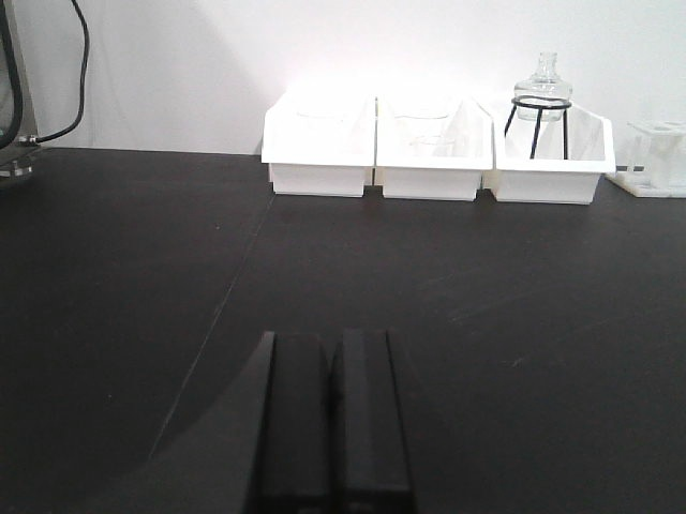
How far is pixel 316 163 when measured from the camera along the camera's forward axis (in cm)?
71.6

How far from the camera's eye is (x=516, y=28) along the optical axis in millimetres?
834

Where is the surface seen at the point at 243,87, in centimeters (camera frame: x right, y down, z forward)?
(-14.7, -24.3, 89.8)

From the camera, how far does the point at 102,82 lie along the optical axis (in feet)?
2.982

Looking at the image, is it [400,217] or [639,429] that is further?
[400,217]

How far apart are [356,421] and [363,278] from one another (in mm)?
452

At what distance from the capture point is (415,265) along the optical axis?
0.563 meters

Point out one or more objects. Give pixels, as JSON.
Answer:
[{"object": "wire stand", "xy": [538, 102]}]

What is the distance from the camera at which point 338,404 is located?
0.089 metres

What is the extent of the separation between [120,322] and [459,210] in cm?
44.5

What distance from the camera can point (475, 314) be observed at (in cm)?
47.7

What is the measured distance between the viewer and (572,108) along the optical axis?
79.2 cm

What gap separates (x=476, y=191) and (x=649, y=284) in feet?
0.945

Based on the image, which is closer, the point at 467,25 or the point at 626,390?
the point at 626,390

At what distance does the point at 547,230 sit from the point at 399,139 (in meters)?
0.278

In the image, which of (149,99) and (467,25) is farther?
(149,99)

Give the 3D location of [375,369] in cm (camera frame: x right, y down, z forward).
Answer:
(0.8, 2.6, 9.7)

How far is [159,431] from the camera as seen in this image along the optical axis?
0.347 m
